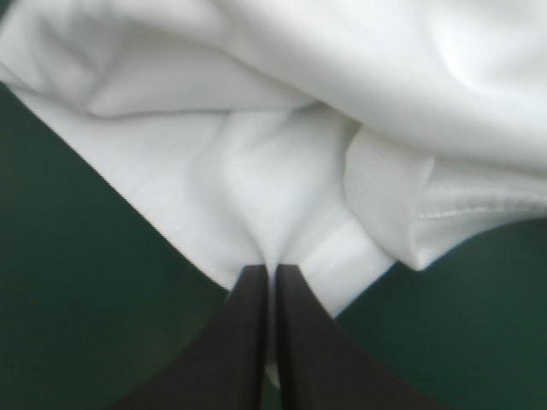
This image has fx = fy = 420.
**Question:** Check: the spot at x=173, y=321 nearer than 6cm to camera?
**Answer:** No

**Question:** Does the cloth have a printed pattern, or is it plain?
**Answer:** It looks plain, with only soft folds and shadows showing on it.

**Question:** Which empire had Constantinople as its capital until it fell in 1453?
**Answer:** The Byzantine Empire

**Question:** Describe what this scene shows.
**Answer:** A loosely folded white cloth lies across a dark green surface and runs out of view at the top and right. At the bottom of the photo, dark gripper fingers meet at the lower corner of the cloth, with a thin pale strip showing between them.

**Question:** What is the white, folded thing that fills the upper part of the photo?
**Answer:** It is a piece of soft, crumpled cloth, possibly a garment.

